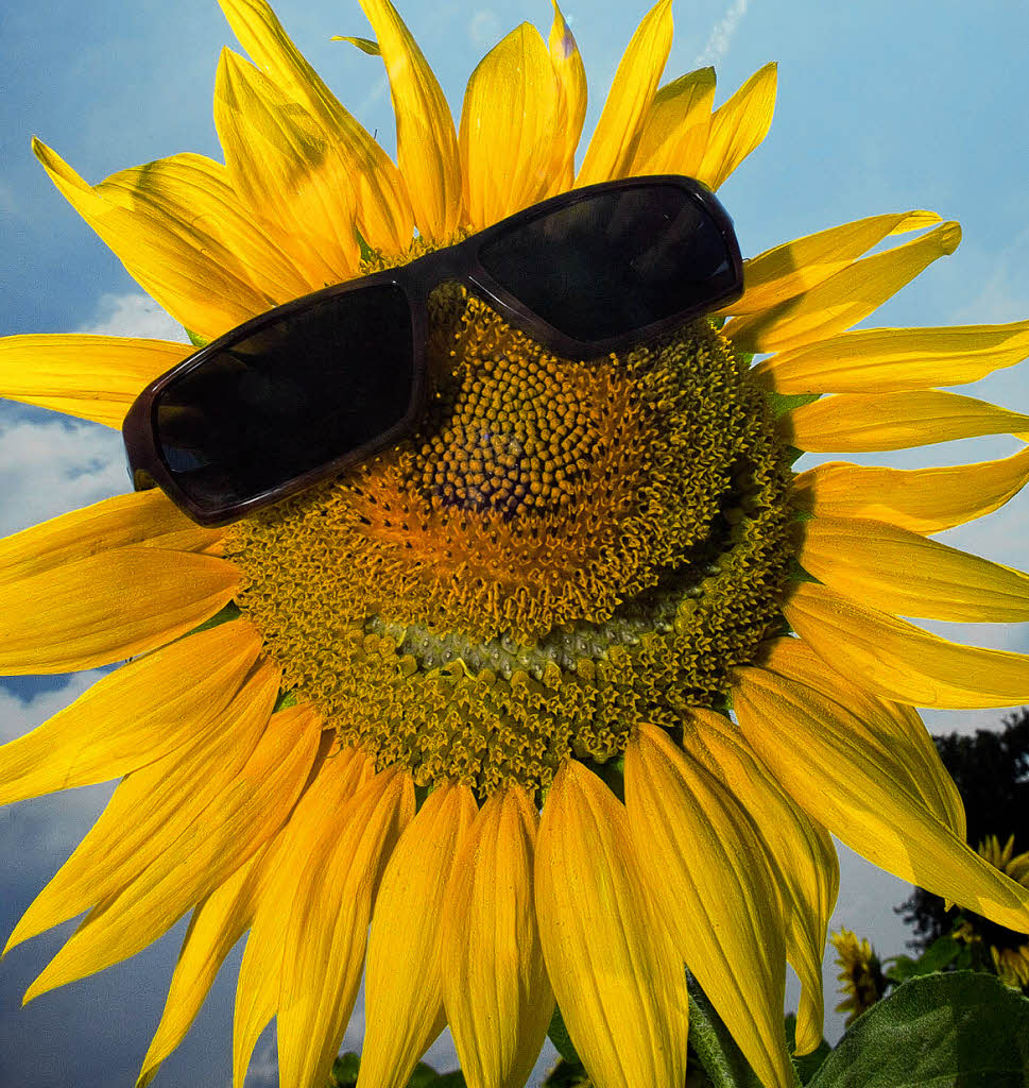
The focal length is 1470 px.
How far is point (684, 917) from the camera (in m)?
0.306
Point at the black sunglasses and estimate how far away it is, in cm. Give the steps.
Pixel: (378, 340)
Endpoints: (131, 465), (722, 214)
Span in pixels = √((722 - 131)² + (465 - 214)²) = 642 px
Actual span ≈ 14.1 cm
Depth = focal length · actual span / span in pixels = 1470 · 14.1 / 642 = 32.3 cm
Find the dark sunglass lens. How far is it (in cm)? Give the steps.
Pixel: (616, 261)
Endpoints: (490, 272), (731, 253)
Span in pixels = √((731 - 490)² + (272 - 253)²) = 242 px
Actual span ≈ 5.4 cm
Depth = focal length · actual span / span in pixels = 1470 · 5.4 / 242 = 32.8 cm
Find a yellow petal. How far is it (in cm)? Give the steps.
Pixel: (788, 855)
Endpoints: (713, 712), (820, 1041)
Span in pixels = √((820 - 713)² + (1041 - 712)²) = 346 px
Actual span ≈ 7.5 cm
Depth = focal length · actual span / span in pixels = 1470 · 7.5 / 346 = 31.9 cm
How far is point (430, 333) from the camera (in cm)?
32.8
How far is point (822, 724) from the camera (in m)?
0.334
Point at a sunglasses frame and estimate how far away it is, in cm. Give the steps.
Pixel: (417, 301)
Endpoints: (131, 461), (722, 209)
Span in pixels = √((722 - 131)² + (461 - 209)²) = 642 px
Actual span ≈ 14.2 cm
Depth = focal length · actual span / span in pixels = 1470 · 14.2 / 642 = 32.5 cm
